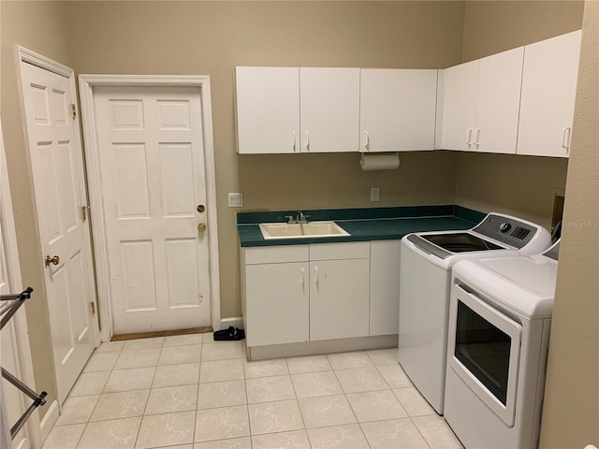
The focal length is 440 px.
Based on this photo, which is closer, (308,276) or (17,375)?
(17,375)

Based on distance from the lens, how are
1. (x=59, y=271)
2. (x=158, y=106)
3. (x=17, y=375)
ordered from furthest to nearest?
1. (x=158, y=106)
2. (x=59, y=271)
3. (x=17, y=375)

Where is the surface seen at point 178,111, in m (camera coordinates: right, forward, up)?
(-0.90, 3.24, 0.84)

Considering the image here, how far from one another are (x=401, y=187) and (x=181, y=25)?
207 centimetres

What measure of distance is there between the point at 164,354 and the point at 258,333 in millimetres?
769

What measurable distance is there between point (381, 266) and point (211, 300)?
1.40 m

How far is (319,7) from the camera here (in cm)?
318

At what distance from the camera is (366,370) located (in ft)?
9.73

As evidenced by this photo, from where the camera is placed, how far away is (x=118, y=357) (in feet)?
10.4

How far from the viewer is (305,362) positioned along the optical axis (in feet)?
10.1

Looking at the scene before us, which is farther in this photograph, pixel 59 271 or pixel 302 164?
pixel 302 164

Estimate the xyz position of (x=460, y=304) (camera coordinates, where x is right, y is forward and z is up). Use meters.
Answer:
(0.82, 2.21, -0.41)

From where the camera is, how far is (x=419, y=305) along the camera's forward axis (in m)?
2.63

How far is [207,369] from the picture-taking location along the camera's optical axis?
9.89 ft

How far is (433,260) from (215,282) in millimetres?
1778

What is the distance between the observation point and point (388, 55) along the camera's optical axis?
3336 mm

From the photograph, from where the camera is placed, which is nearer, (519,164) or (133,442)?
(133,442)

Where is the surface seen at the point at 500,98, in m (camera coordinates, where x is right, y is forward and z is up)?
(1.16, 2.51, 0.73)

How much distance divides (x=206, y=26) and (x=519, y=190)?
2.44 meters

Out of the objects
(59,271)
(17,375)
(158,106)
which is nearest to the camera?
(17,375)

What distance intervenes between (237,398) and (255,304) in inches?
23.9

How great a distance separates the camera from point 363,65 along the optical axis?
3311mm

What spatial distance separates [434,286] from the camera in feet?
8.00
